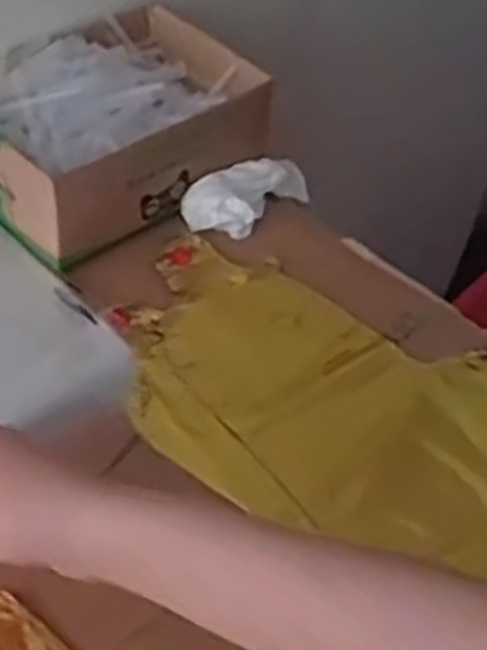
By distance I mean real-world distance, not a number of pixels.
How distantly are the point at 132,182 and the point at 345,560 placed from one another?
31.9 centimetres

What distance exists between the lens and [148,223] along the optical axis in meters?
0.659

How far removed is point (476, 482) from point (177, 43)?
1.219 ft

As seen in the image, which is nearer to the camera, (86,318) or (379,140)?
(86,318)

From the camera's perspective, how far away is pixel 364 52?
1235 mm

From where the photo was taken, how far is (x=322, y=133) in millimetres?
1338

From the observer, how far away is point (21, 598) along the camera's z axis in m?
0.472

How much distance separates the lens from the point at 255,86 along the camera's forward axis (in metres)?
0.670

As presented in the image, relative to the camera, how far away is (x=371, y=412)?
596 mm

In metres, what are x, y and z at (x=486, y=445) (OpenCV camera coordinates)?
(0.138, 0.070, 0.582)

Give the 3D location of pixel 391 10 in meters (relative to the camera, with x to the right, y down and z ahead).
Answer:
(0.166, -0.354, 1.185)

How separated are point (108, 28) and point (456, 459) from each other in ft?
1.214

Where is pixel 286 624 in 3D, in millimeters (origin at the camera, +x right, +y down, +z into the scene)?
(17, 118, 386)

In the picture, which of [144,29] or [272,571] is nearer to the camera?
[272,571]

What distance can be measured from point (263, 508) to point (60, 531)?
15.4 cm

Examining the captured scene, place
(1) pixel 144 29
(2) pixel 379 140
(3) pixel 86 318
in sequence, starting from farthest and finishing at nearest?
(2) pixel 379 140
(1) pixel 144 29
(3) pixel 86 318

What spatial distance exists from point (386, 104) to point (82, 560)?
99.3 cm

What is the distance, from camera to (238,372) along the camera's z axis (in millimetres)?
612

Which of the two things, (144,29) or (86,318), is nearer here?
(86,318)

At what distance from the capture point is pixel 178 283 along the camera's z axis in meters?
0.633

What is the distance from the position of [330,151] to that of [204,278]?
764 millimetres

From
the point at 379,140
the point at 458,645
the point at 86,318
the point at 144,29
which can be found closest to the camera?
the point at 458,645

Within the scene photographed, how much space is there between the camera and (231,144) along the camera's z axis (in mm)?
674
